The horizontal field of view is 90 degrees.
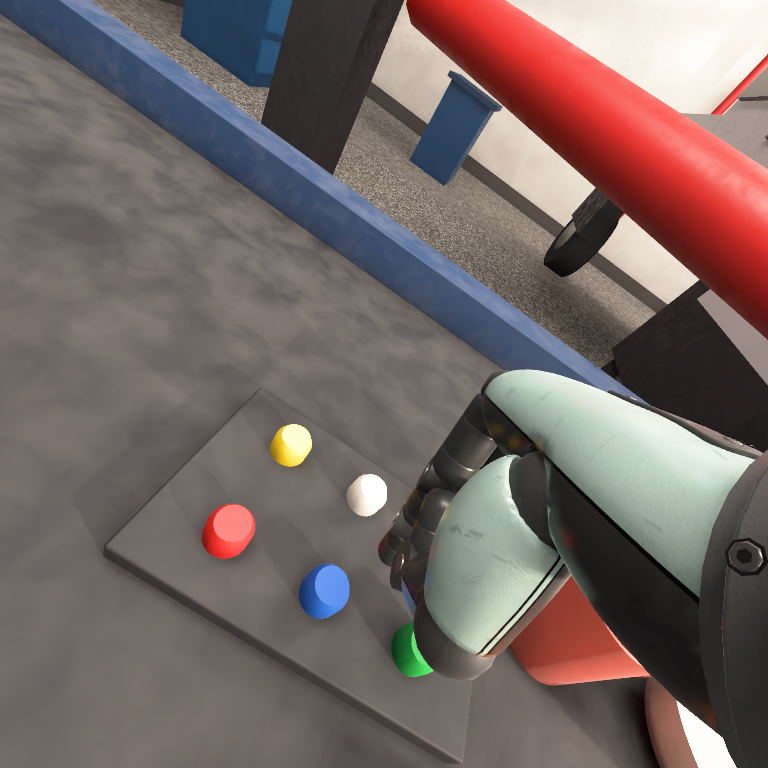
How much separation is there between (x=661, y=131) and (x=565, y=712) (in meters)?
0.920

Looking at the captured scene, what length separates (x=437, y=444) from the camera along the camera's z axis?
37.6 cm

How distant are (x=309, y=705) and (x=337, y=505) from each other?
0.348ft

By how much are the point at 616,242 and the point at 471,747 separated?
6.787m

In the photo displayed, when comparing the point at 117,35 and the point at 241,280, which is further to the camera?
the point at 117,35

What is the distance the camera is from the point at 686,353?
3.993ft

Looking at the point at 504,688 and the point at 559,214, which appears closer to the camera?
the point at 504,688

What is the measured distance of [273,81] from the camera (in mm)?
1428

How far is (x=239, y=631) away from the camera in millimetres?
196

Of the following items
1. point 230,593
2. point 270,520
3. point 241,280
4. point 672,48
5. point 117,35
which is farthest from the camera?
point 672,48

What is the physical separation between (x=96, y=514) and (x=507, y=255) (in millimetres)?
4277

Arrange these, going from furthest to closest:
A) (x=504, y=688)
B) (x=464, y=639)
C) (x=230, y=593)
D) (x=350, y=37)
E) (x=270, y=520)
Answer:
(x=350, y=37)
(x=504, y=688)
(x=270, y=520)
(x=230, y=593)
(x=464, y=639)

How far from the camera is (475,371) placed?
1.636ft

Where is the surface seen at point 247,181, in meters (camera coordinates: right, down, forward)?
(-0.178, -0.264, 0.501)

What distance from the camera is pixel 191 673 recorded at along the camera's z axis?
187 mm

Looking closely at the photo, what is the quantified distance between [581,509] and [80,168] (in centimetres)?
50.8

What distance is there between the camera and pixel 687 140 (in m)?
0.693

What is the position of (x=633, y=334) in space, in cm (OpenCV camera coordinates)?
(100.0, -19.8, 153.8)

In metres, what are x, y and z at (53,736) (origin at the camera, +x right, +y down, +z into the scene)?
(-0.134, 0.143, 0.156)

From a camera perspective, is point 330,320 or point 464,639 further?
point 330,320

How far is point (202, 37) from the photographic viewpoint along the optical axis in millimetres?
3269

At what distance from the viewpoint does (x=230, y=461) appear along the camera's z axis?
0.809 ft

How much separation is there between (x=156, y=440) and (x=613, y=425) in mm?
260
